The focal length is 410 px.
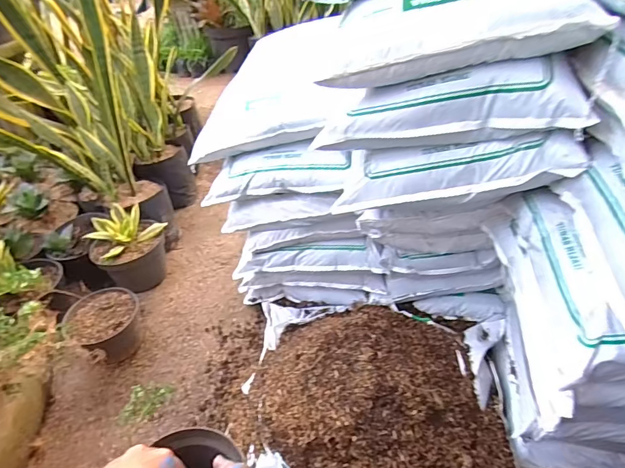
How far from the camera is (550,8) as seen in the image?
0.450 meters

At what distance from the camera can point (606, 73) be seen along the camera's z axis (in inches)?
17.52

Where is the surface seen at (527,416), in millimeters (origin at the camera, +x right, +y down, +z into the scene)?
(349, 295, 670)

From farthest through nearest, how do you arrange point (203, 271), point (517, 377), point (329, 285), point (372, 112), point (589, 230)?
point (203, 271)
point (329, 285)
point (517, 377)
point (372, 112)
point (589, 230)

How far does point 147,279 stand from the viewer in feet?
3.449

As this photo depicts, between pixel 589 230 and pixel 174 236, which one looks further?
pixel 174 236

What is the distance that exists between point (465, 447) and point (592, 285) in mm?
343

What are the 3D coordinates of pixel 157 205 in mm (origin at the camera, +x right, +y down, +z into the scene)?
(-423, -78, 1131)

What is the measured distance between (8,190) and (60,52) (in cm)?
42.5

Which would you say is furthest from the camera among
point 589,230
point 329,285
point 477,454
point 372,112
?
point 329,285

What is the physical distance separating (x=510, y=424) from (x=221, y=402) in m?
0.536

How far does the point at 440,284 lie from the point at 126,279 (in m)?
0.756

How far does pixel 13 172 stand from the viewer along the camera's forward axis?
4.322ft

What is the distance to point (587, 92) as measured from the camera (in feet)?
1.545

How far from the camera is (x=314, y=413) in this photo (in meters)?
0.630

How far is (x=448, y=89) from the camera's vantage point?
0.522 metres

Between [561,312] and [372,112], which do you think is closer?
[561,312]

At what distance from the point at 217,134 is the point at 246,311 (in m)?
0.434

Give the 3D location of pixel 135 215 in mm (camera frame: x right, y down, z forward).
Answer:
(-441, -45, 1028)

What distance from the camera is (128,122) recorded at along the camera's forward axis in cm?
116.0

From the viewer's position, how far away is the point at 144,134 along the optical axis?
4.198 ft

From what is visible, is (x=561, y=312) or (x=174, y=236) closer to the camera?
(x=561, y=312)

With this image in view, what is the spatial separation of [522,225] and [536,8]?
10.68 inches
